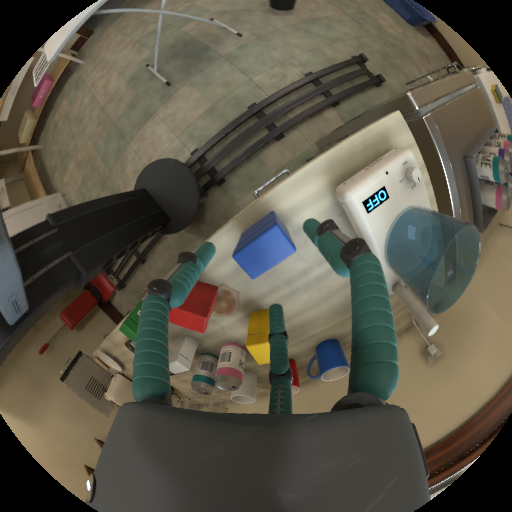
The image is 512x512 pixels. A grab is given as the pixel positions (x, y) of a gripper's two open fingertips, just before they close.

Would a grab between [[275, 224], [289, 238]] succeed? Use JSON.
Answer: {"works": false, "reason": "too_narrow"}

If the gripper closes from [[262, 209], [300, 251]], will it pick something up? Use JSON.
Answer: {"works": true}

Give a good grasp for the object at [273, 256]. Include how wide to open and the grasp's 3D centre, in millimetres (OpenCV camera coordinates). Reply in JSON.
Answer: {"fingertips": [[249, 219], [278, 266]], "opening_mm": 83, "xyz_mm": [12, -17, 251]}

